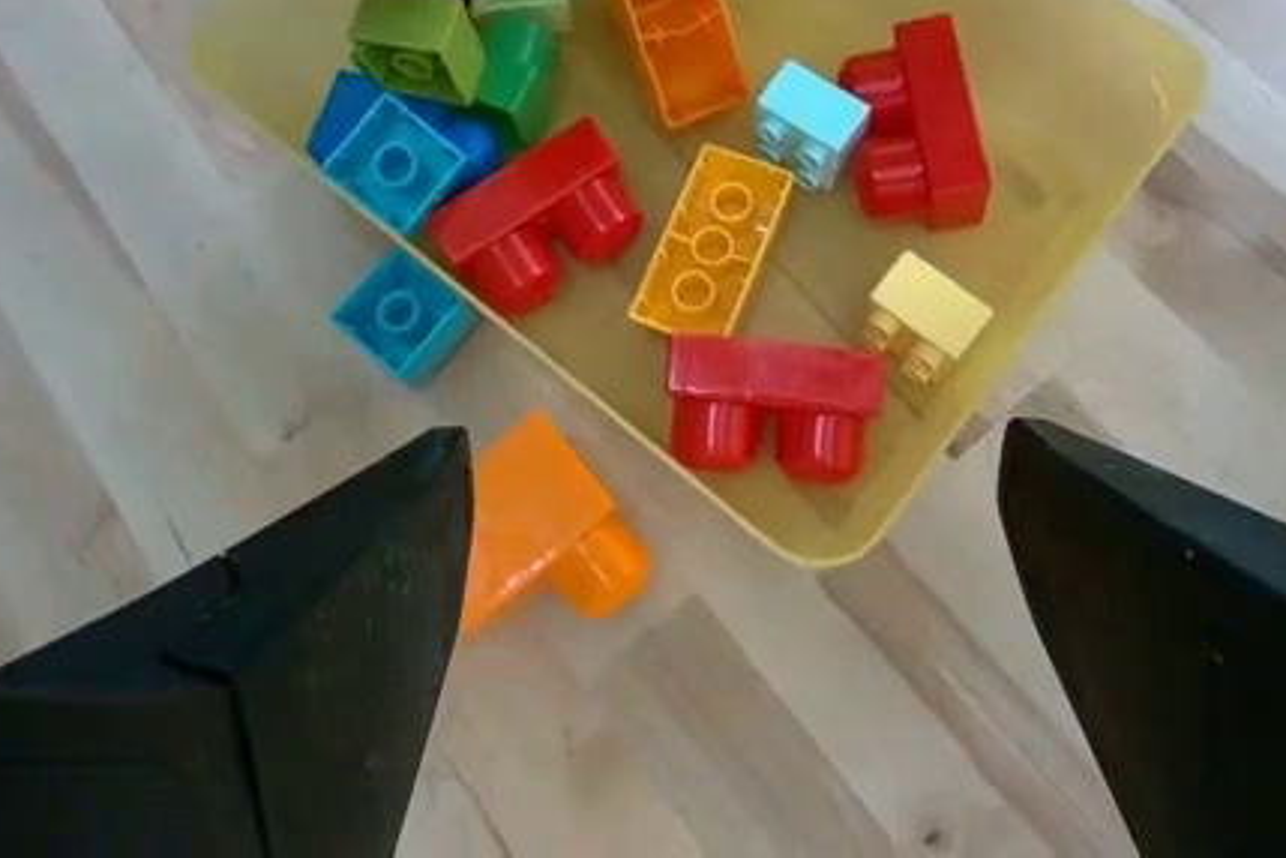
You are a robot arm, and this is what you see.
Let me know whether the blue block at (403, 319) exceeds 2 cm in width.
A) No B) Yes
B) Yes
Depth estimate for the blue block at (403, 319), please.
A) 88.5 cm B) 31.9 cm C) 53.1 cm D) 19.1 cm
B) 31.9 cm
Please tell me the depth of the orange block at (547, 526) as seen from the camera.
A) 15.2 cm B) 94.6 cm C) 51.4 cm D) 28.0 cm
D) 28.0 cm
